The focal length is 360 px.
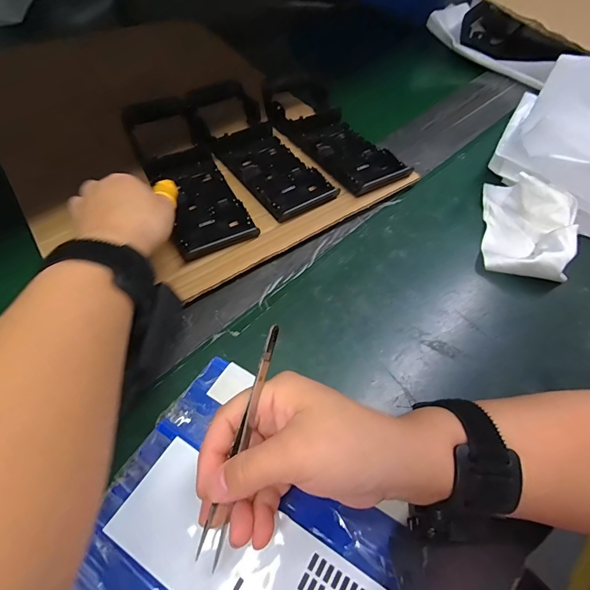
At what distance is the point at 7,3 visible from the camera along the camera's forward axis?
66.7cm

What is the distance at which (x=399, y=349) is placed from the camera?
298 mm

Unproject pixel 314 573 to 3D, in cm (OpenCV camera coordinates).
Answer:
(1.1, 16.3, 20.7)

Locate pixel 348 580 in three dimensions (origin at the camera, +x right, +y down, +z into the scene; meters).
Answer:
(0.031, 0.166, 0.204)

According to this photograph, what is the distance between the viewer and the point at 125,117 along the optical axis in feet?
1.369

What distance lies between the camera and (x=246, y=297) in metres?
0.323

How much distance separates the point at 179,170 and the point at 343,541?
38.2 cm

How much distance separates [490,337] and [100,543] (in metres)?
0.325

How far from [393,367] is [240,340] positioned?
12.8 cm

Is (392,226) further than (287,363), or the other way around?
(392,226)

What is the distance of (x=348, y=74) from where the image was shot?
92.3 cm

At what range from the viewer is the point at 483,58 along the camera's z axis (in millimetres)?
579

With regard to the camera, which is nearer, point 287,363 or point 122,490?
point 122,490

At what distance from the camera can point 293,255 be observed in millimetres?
351

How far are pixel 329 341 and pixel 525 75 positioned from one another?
0.558 m

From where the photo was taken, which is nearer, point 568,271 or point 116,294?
point 116,294

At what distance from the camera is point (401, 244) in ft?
1.208

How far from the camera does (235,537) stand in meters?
0.181

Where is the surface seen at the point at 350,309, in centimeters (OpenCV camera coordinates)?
(5.0, 1.3, 32.0)

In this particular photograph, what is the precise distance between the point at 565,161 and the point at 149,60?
24.31 inches

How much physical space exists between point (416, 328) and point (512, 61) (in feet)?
1.713

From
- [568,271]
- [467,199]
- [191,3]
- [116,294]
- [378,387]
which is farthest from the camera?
[191,3]

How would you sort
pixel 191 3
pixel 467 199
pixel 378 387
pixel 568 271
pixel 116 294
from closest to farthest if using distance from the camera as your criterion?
pixel 116 294
pixel 378 387
pixel 568 271
pixel 467 199
pixel 191 3
